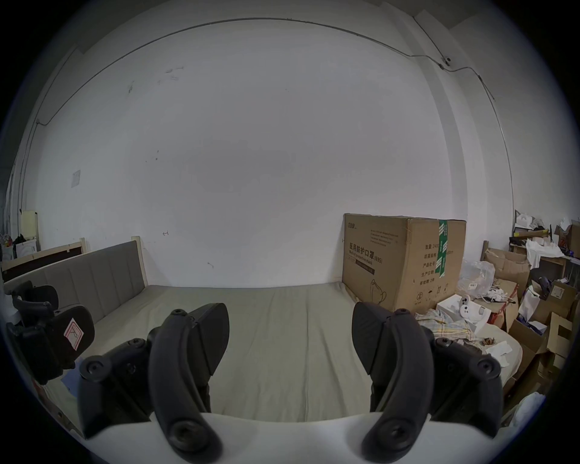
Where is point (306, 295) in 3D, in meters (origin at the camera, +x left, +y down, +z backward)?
(-0.102, 0.391, -1.010)

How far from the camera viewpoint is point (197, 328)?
0.227ft

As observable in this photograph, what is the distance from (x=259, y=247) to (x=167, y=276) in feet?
2.432

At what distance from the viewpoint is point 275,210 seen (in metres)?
1.088

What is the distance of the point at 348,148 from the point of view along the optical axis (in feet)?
3.572

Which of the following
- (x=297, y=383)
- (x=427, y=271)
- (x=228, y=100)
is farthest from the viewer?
(x=228, y=100)

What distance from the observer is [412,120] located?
1.096 meters

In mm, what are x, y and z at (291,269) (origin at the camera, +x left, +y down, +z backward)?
(-14, 256, -1151)

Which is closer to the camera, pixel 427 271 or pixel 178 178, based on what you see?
pixel 427 271

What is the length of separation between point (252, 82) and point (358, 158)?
97.8 cm

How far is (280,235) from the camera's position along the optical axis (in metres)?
1.112

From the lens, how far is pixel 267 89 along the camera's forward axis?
38.02 inches

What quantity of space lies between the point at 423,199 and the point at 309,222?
1.079m

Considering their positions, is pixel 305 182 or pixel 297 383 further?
pixel 305 182

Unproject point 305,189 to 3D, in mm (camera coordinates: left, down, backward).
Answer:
(-102, -277, -1095)

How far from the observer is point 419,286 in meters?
0.607

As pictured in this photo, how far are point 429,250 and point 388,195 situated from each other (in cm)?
69.7

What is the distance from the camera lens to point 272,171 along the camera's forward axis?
3.456 ft

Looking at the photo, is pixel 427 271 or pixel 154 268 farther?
pixel 154 268

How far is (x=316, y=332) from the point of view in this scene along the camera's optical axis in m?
0.655

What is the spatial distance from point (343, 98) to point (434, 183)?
3.704 ft

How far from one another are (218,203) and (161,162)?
568mm

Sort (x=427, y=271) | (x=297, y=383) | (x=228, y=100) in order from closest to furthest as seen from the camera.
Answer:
(x=297, y=383), (x=427, y=271), (x=228, y=100)
